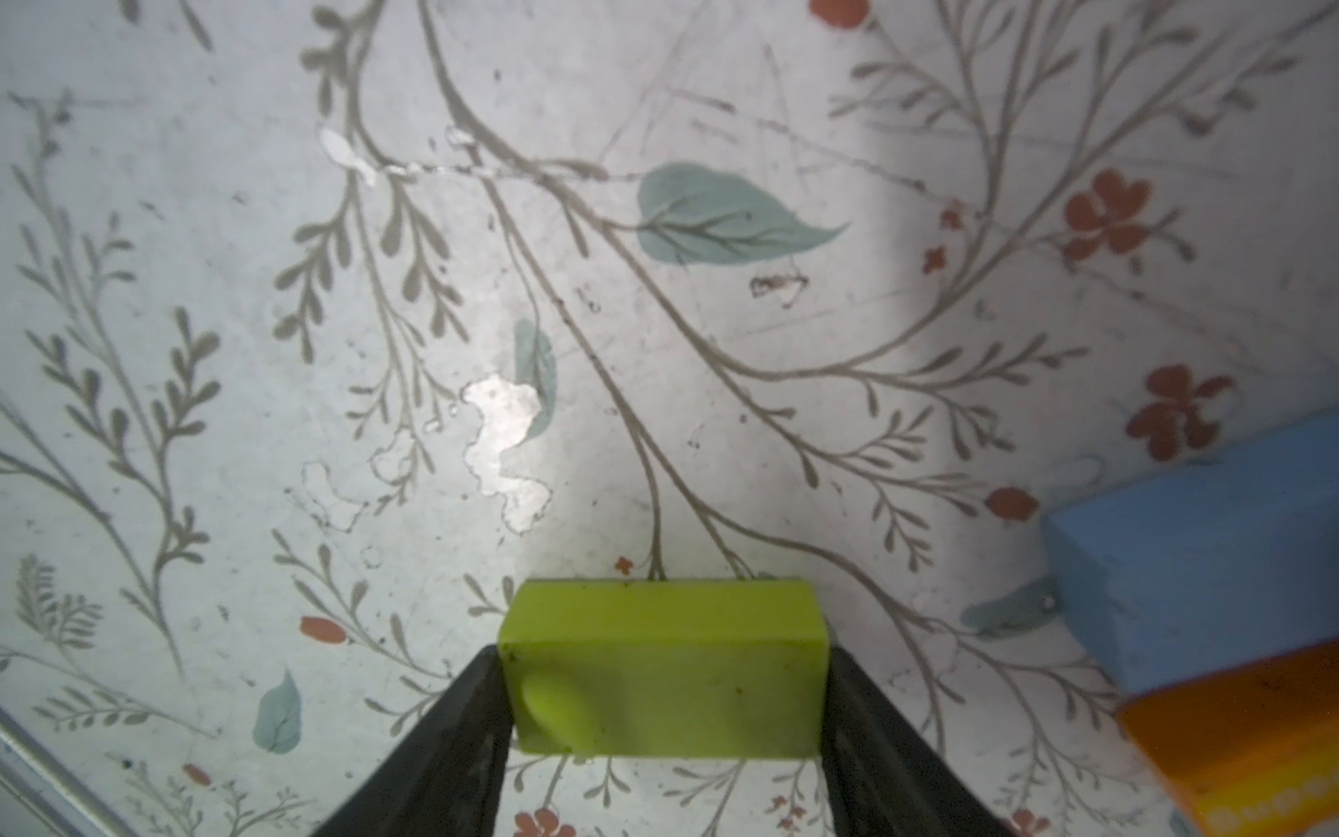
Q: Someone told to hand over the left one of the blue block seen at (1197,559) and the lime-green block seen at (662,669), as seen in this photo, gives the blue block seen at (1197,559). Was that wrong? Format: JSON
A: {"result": "yes"}
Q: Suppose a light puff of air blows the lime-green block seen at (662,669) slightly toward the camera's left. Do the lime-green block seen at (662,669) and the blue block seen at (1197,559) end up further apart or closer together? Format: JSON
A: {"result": "further apart"}
